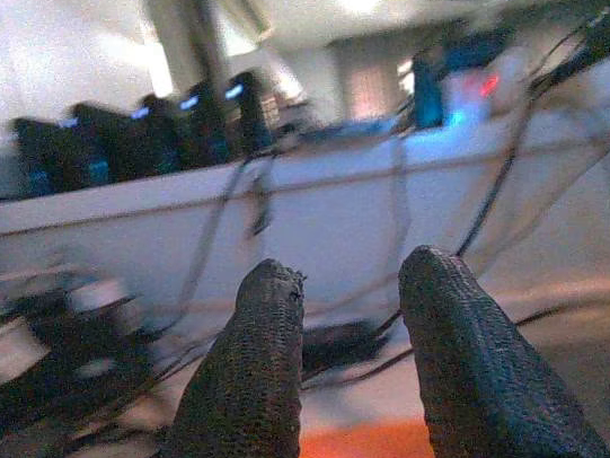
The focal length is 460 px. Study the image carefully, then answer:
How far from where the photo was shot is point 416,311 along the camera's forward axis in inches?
3.37

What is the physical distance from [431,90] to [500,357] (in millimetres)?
536

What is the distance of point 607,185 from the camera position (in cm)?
47.0

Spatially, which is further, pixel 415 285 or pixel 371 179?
pixel 371 179

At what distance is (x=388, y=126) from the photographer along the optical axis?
1.547ft

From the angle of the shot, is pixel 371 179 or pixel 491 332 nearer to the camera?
pixel 491 332

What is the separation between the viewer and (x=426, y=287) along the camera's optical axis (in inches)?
3.28

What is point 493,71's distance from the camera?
0.504 meters

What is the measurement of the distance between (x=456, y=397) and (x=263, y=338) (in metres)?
0.030

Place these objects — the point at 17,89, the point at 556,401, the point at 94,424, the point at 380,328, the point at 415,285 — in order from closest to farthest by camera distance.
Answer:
the point at 556,401 < the point at 415,285 < the point at 94,424 < the point at 380,328 < the point at 17,89

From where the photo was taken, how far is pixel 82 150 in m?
0.625

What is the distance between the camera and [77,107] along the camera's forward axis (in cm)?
61.0

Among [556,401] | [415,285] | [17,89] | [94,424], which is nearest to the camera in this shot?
[556,401]

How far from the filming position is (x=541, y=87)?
18.29 inches

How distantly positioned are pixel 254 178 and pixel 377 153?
0.140 meters

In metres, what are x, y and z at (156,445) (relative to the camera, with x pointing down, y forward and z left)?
(0.186, 0.386, 0.128)

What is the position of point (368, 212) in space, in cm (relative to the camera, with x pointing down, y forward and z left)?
(-1.7, 51.5, -7.2)

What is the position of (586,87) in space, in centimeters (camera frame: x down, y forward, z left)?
(-14.1, 44.6, -28.0)

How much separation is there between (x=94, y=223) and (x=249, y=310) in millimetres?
557

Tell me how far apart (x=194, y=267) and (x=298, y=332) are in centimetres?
49.1

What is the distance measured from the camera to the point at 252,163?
51.8 centimetres
